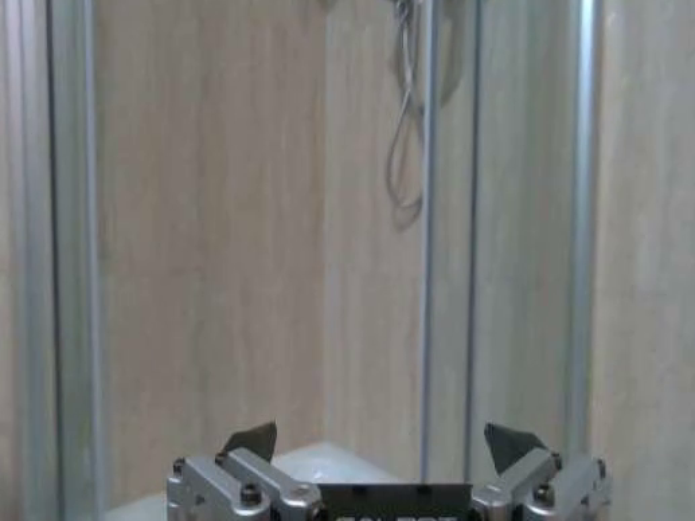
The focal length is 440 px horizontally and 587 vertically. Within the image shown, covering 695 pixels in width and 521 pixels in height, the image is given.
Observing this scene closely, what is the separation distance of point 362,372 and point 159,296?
23.09 inches

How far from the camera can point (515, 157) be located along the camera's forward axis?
0.97 metres

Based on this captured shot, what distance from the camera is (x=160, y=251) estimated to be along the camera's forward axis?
114.7 cm

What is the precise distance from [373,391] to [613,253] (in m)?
0.69

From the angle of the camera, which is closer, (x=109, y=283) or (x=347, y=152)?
(x=109, y=283)

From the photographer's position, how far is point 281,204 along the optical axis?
4.509 ft

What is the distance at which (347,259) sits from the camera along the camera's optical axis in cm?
136.9

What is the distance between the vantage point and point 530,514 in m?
0.12

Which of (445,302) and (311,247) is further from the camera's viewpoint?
(311,247)

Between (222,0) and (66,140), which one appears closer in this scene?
(66,140)

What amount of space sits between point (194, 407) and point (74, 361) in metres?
0.56

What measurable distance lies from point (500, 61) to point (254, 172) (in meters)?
0.71

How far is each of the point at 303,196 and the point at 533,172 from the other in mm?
726

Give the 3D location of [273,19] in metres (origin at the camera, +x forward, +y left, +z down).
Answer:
(1.362, 0.223, -0.548)

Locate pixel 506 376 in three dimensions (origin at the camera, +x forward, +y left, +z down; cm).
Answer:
(95.7, -35.7, 19.6)

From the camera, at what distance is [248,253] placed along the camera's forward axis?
4.276 ft

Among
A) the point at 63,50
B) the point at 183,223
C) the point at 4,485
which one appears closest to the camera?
the point at 63,50

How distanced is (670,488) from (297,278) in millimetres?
1023

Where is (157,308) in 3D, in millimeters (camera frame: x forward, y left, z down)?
(1140, 490, 94)

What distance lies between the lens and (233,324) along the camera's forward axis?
127.1 centimetres

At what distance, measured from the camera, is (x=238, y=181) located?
1288mm

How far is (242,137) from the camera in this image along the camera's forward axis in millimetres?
1296

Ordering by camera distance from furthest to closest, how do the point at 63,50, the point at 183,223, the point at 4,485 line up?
1. the point at 183,223
2. the point at 4,485
3. the point at 63,50
